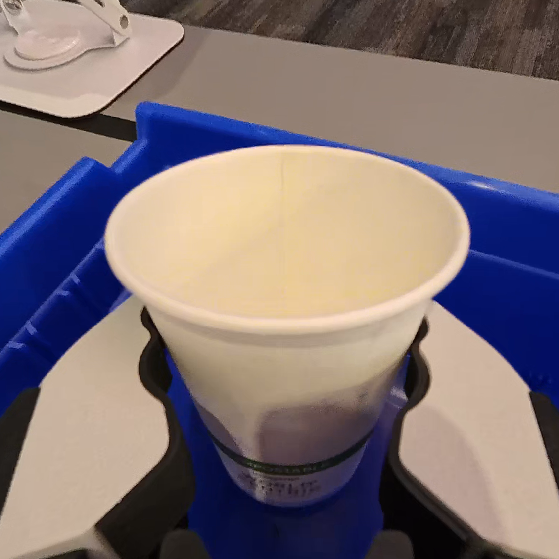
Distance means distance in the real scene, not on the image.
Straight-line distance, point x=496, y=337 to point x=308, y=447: 103 mm.
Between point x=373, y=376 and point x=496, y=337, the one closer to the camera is point x=373, y=376.
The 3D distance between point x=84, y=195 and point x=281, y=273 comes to 75 mm.
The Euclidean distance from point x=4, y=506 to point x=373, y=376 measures 76 mm.
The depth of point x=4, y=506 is 59 mm.
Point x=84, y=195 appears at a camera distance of 149 mm.
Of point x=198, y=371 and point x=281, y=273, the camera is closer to point x=198, y=371.
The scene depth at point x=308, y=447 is 109 mm.
